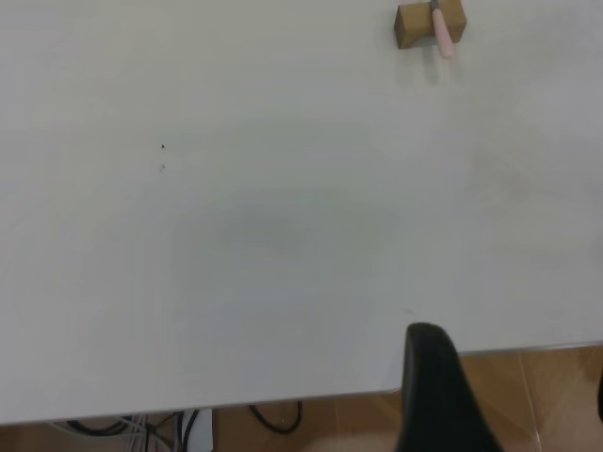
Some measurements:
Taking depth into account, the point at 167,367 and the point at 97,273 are 102 millimetres apart.
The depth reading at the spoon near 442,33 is 532 millimetres.
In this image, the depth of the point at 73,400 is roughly 444 millimetres.
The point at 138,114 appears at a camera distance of 541 millimetres.
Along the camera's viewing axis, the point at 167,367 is 453 millimetres out.
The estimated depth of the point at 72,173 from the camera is 519 millimetres.
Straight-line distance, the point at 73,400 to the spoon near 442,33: 442 millimetres.
